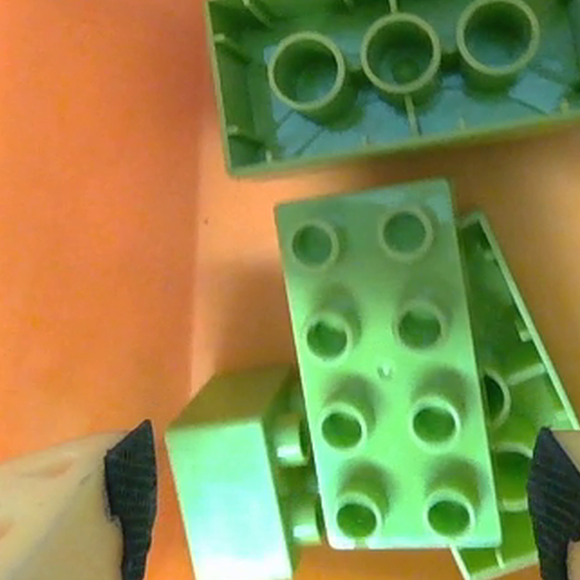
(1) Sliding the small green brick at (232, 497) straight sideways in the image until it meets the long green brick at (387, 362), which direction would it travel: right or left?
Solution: right
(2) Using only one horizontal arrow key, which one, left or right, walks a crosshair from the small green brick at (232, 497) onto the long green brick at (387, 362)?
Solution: right
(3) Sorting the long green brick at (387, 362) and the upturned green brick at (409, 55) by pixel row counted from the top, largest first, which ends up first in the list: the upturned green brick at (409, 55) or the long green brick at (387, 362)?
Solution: the long green brick
